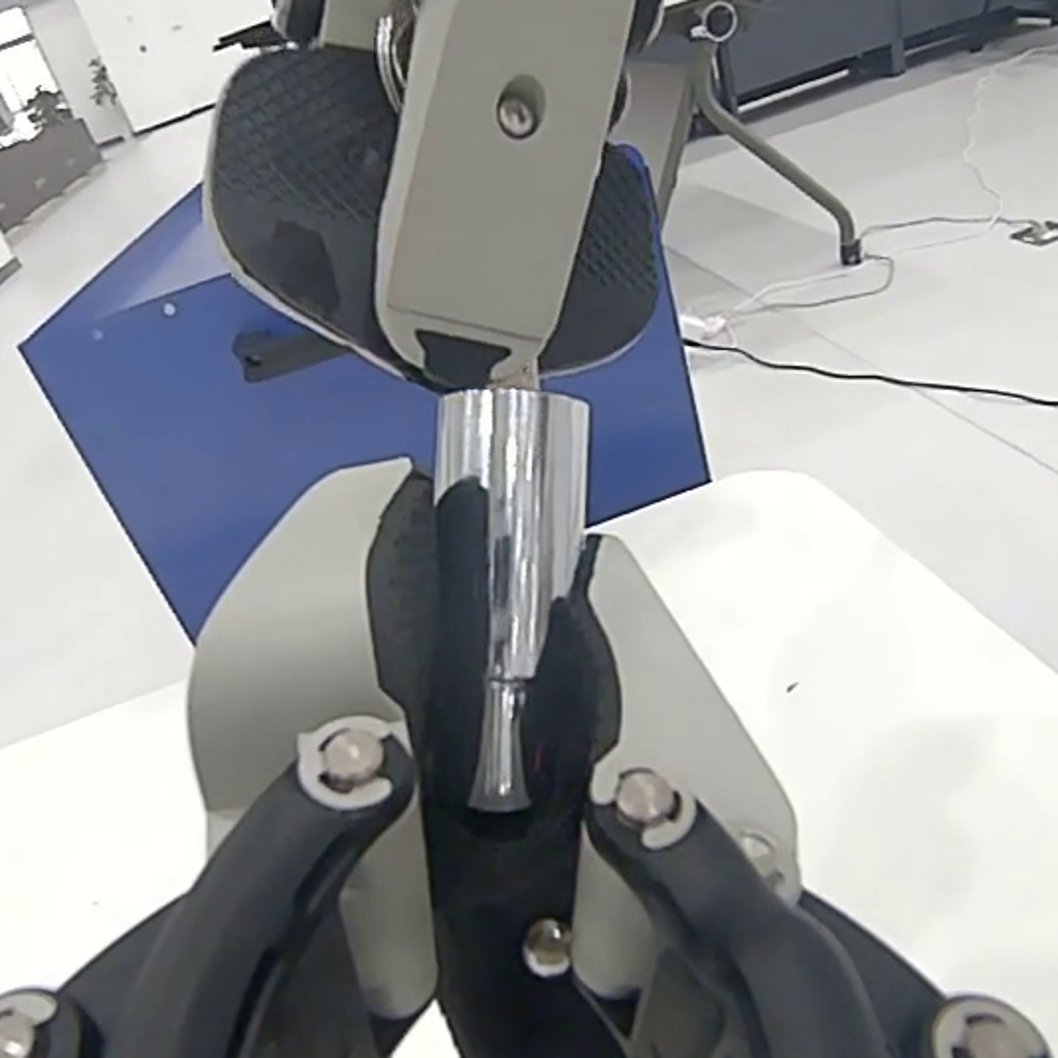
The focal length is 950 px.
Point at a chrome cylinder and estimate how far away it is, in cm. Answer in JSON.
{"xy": [515, 447], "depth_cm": 11.5}
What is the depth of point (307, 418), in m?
0.618
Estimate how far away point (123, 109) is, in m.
6.648
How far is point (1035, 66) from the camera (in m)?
3.615
